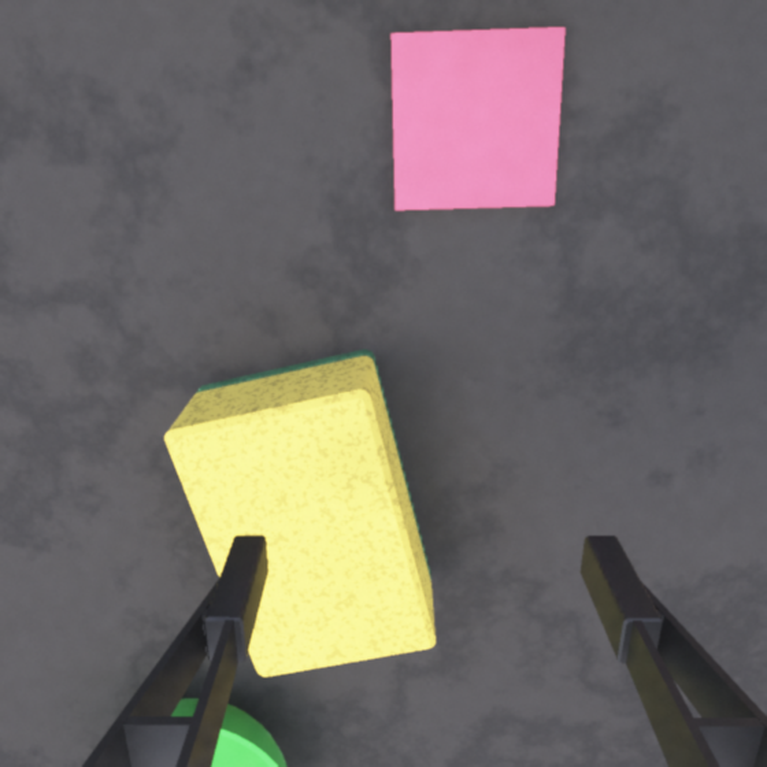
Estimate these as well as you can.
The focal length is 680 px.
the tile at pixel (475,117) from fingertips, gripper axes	right: 1.7 cm, up: 10.3 cm and forward: 7.7 cm
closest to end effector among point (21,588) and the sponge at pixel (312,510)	the sponge at pixel (312,510)
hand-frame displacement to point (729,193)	right: 9.9 cm, up: 8.1 cm and forward: 7.9 cm
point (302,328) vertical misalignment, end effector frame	up: 3.5 cm
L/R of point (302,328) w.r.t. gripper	left
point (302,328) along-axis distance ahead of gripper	8.1 cm
